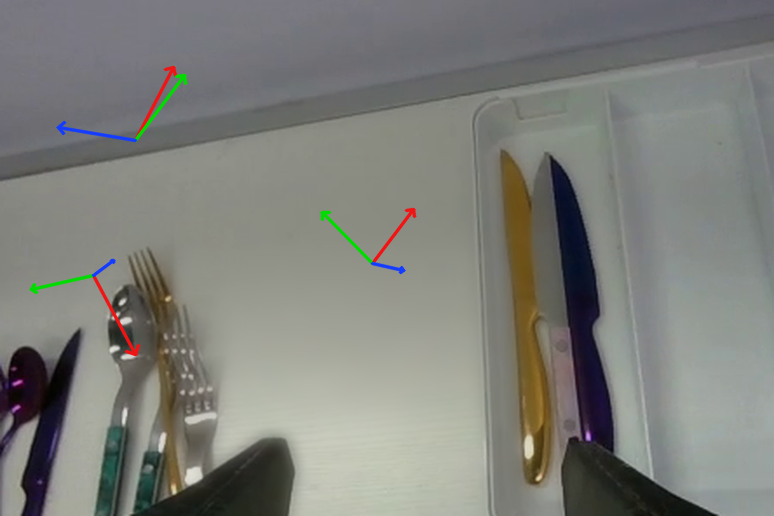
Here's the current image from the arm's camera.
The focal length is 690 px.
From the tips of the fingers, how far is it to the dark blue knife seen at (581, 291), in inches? 10.9
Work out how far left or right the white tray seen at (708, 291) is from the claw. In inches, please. right by 6.3
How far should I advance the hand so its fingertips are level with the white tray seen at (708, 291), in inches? 8.0
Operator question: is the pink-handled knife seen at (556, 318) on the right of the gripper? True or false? True
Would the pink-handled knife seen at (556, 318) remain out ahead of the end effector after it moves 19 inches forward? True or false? False
